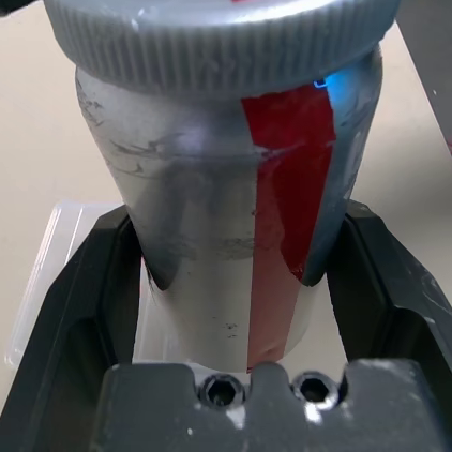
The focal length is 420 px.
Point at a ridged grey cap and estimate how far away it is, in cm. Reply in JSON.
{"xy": [222, 17], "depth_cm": 5.7}
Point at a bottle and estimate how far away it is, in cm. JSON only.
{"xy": [224, 55], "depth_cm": 6.0}
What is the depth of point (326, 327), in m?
0.24
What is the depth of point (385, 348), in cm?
9.1
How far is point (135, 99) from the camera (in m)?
0.07
